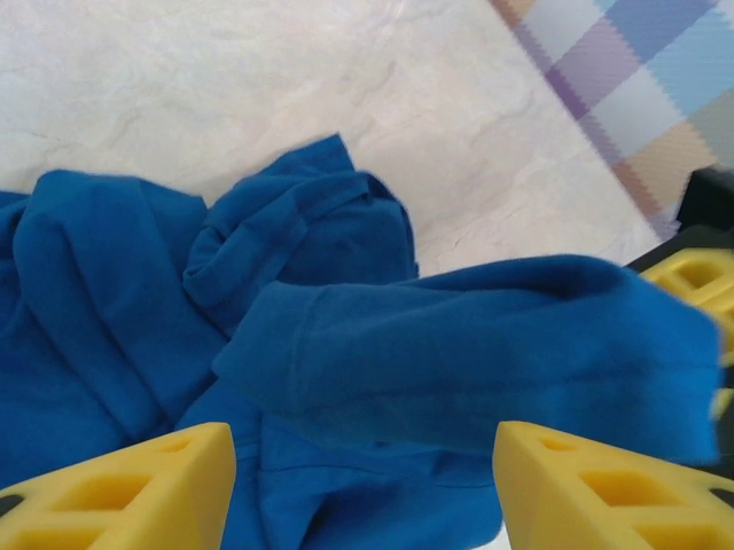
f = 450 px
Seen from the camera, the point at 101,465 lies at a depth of 2.8 in.
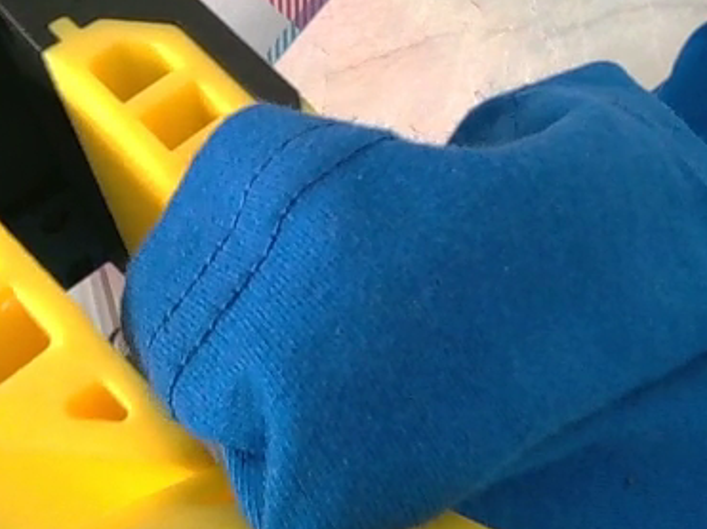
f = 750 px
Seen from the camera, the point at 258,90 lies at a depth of 4.2 in.
